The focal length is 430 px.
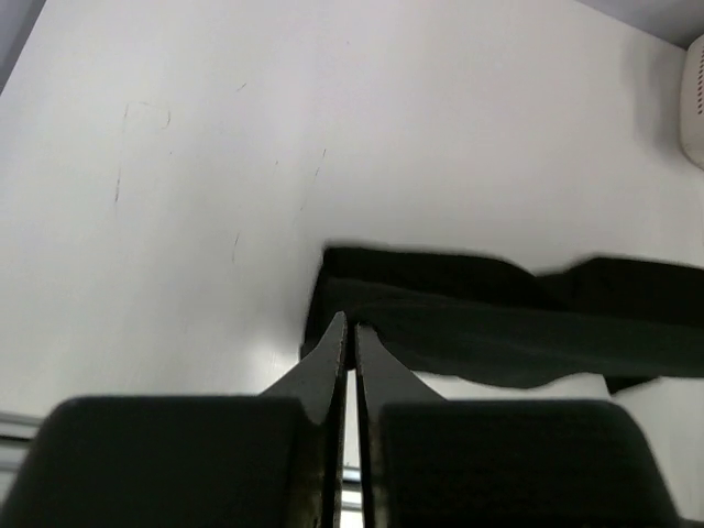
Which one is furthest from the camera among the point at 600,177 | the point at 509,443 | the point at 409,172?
the point at 600,177

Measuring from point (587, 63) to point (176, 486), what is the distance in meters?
0.78

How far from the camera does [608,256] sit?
56.9 centimetres

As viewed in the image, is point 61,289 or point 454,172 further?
point 454,172

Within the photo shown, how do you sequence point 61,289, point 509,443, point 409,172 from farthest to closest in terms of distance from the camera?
point 409,172 > point 61,289 > point 509,443

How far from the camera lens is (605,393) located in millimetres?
530

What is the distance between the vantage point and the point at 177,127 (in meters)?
0.45

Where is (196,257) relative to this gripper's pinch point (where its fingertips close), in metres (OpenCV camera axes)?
(-0.159, -0.027, 0.282)

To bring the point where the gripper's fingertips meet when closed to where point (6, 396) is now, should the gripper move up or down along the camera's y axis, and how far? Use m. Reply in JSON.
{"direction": "down", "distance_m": 0.094}

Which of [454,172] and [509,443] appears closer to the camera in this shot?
[509,443]

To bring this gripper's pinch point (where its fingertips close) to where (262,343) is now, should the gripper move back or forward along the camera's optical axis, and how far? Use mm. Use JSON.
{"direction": "forward", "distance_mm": 284}

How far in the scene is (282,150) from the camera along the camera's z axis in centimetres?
47.7

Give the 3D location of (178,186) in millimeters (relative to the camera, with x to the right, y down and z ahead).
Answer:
(-182, -83, 440)

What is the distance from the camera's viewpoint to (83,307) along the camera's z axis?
15.62 inches

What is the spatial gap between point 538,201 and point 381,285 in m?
0.25

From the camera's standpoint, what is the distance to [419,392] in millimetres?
83

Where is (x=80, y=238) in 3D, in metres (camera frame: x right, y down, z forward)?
(-0.263, -0.028, 0.407)

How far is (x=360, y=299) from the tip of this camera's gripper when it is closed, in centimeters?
31.1

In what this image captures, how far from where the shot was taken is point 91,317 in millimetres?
397

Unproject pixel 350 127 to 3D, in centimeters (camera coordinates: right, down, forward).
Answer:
(-0.6, -16.6, 50.6)

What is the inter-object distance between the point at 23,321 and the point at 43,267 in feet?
0.17

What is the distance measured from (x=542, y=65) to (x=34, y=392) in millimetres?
722

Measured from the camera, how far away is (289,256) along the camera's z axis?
45.6 cm

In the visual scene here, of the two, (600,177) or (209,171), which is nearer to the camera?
(209,171)

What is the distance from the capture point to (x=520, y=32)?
0.61 m

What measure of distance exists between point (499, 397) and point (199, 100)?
46.8 cm

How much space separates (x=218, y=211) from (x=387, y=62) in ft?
0.95
